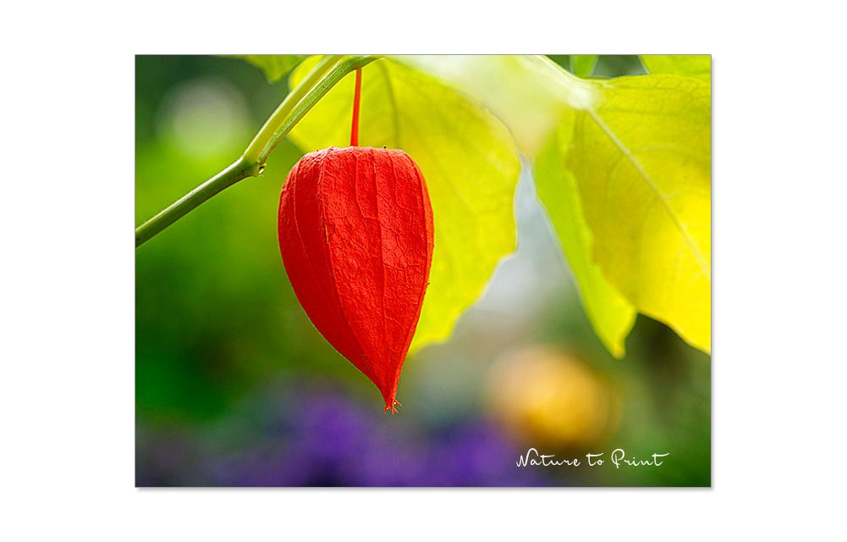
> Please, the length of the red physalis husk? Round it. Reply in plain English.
It's 5 centimetres long.
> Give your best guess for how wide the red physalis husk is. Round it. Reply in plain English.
Somewhere near 3 centimetres.
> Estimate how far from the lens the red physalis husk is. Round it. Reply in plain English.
It's 28 centimetres away.
